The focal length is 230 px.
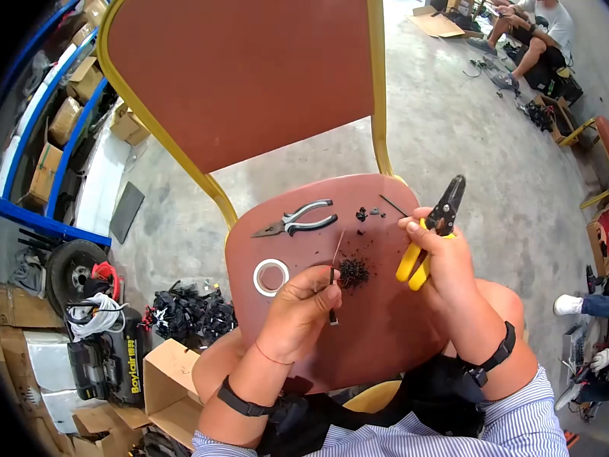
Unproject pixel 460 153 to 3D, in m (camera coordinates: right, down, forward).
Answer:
(0.680, -0.339, 0.829)

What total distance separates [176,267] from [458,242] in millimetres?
1107

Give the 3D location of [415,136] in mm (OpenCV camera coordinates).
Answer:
(480, -413, 893)

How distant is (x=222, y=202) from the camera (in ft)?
1.635

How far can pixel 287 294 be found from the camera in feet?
0.925

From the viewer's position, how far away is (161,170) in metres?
1.138

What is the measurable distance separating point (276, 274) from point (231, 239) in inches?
4.75

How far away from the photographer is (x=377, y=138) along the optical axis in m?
0.430

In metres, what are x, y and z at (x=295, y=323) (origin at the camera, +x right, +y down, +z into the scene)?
(-0.012, 0.109, 0.252)

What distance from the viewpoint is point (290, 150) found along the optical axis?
97.3cm

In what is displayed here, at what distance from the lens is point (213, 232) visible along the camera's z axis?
0.961 meters

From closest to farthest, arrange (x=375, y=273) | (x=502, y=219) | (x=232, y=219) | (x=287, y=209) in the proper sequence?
(x=375, y=273), (x=287, y=209), (x=232, y=219), (x=502, y=219)

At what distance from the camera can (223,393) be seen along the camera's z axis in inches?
9.80

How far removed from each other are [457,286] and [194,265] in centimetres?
100.2

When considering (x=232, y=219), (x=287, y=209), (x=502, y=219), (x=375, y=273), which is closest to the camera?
(x=375, y=273)

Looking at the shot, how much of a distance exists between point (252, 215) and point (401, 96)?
970 millimetres

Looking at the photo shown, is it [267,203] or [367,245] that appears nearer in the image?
[367,245]

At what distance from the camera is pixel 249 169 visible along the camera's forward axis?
0.984m

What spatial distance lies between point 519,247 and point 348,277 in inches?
35.28

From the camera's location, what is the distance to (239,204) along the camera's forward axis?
947 mm

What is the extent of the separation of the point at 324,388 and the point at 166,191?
1183mm

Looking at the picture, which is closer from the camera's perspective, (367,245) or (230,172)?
(367,245)
